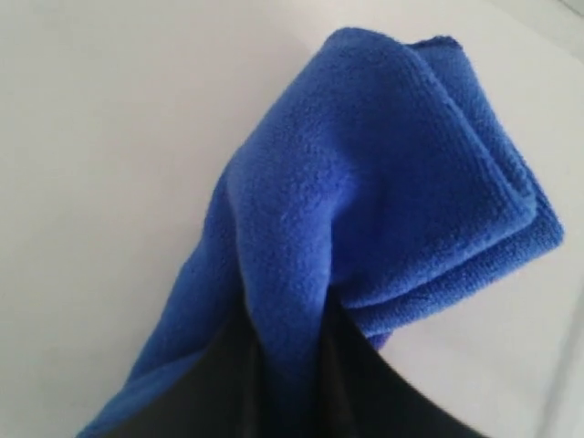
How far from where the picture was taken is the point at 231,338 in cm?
9.0

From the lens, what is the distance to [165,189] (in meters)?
0.136

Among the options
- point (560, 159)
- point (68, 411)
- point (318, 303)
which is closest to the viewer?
point (318, 303)

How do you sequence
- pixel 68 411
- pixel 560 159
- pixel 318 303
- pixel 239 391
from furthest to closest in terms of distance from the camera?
1. pixel 560 159
2. pixel 68 411
3. pixel 318 303
4. pixel 239 391

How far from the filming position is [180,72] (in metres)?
0.140

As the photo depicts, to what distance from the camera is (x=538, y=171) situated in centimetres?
15.3

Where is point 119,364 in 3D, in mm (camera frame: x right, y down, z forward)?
(-49, 47, 130)

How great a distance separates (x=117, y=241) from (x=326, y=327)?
0.072 m

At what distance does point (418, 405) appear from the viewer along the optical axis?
67mm

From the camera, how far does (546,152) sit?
0.154m

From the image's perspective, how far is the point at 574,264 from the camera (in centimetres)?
15.1

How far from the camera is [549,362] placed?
0.146 meters

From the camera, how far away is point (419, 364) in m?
0.140

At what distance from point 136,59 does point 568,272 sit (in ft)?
0.507

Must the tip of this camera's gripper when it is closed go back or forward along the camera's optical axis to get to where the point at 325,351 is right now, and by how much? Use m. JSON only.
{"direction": "back", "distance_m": 0.036}

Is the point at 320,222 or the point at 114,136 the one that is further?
the point at 114,136

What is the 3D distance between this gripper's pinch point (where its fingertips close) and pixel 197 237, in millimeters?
38

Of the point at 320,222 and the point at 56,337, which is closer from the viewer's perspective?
the point at 320,222

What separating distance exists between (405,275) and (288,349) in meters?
0.034

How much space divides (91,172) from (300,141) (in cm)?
6.7

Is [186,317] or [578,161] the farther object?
[578,161]

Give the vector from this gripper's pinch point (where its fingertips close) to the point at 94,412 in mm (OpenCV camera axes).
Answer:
(-55, 28, 7)

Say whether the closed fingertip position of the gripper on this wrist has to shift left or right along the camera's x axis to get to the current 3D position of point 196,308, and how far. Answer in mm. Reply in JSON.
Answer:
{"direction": "left", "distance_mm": 22}

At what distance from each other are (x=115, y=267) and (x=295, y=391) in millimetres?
73

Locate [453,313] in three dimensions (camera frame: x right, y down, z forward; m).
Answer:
(0.051, 0.036, 0.143)

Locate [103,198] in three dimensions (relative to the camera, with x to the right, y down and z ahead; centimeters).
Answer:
(-5.5, -0.1, 13.3)
